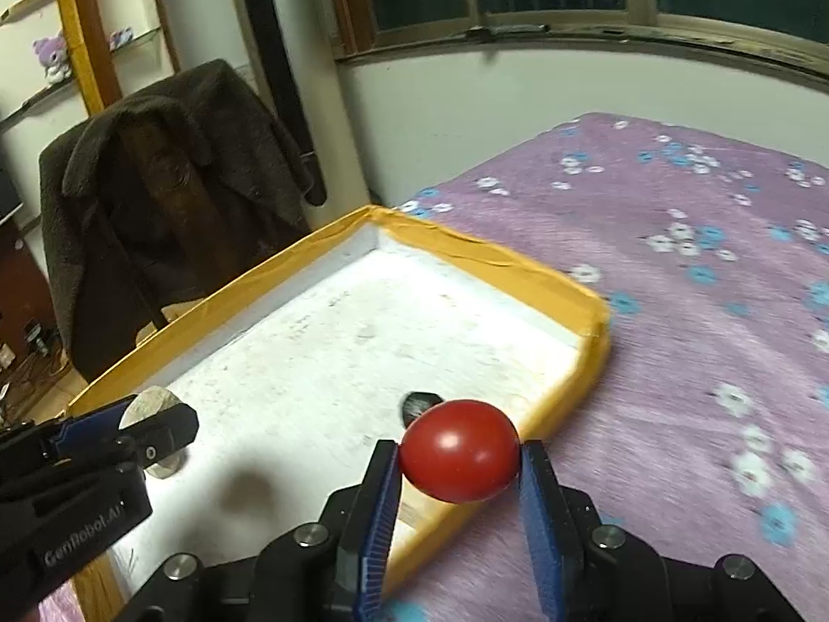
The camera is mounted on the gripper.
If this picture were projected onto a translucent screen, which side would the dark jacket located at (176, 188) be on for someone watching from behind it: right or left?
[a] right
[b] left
a
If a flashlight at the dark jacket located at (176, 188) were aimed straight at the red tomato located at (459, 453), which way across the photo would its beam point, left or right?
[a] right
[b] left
a
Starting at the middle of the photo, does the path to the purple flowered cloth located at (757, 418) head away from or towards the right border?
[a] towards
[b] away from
a
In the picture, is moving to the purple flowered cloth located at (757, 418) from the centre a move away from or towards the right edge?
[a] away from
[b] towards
b
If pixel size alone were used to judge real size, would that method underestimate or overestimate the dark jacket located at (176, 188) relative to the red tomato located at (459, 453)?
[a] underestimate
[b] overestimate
a
